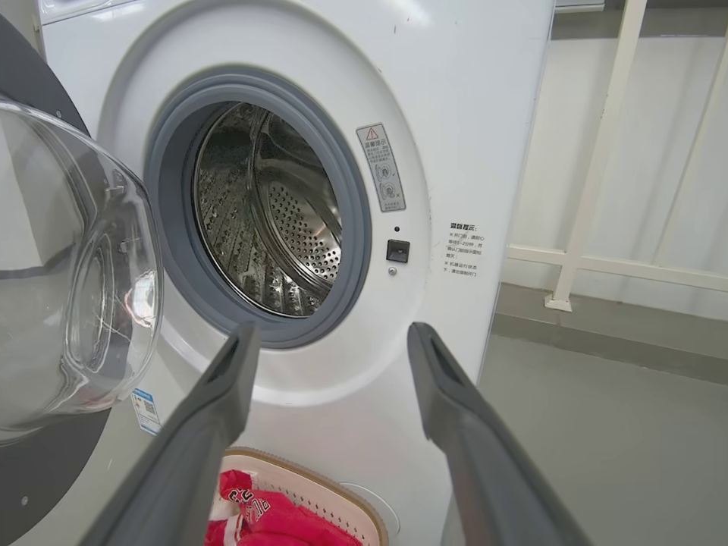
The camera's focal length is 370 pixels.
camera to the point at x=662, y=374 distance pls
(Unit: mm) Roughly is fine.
977 millimeters
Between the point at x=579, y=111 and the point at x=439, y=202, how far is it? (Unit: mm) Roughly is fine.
924 millimeters
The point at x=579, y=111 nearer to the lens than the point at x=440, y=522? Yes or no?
no
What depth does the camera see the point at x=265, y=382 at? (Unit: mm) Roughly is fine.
513 millimeters
